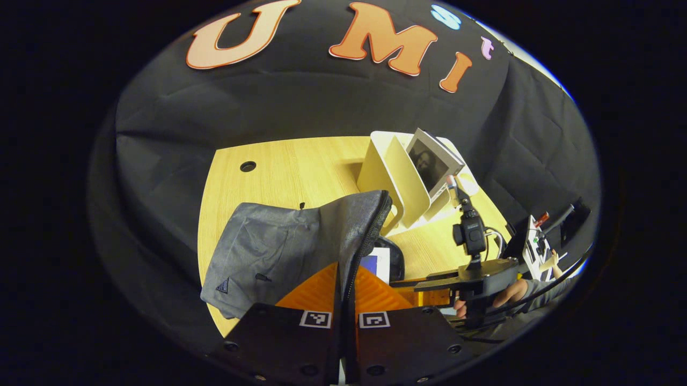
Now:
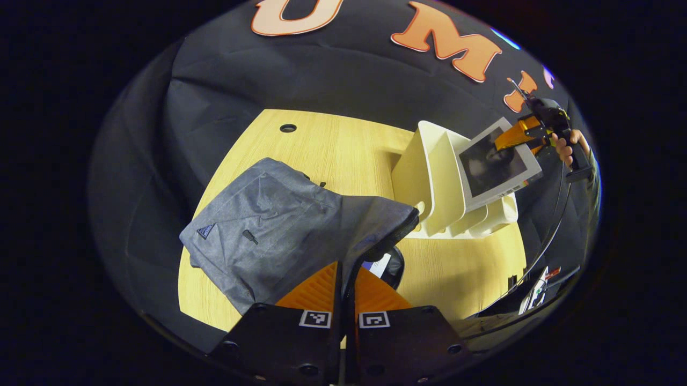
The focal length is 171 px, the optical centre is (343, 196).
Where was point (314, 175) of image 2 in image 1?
[291, 205]
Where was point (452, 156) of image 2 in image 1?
[405, 156]
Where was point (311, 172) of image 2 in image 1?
[286, 204]
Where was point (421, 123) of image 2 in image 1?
[372, 134]
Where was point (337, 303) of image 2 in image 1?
on the gripper
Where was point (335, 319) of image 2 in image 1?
on the gripper
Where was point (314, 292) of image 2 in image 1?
on the gripper
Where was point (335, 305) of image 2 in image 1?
on the gripper
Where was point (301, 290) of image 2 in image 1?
on the gripper
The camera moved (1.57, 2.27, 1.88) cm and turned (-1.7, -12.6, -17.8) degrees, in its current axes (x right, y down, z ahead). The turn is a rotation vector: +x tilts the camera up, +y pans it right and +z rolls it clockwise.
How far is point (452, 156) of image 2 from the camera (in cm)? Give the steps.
Match in image 1: (405, 156)
Lens distortion: too large to triangulate
Estimated depth ≈ 15.3 cm
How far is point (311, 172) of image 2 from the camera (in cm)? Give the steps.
Match in image 1: (286, 204)
Lens distortion: small
Corrected for the turn = (286, 204) rotated by (1.7, 12.6, 17.8) degrees = (326, 187)
Disparity in x = 326 − 311 = 15 px
Pixels from centre = 326 − 343 = -17 px
Depth = (focal length × move right − pixels from centre × move ahead) ÷ disparity = (171 × 1.57 − (-17) × 1.88) ÷ 15 = (268.47 − (-31.96)) ÷ 15 = 300.43 ÷ 15 = 20.0 cm
